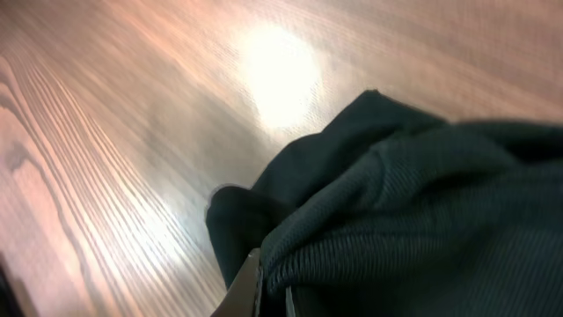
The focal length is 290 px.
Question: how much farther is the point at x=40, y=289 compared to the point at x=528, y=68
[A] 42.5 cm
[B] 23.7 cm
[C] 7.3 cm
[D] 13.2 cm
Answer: [D] 13.2 cm

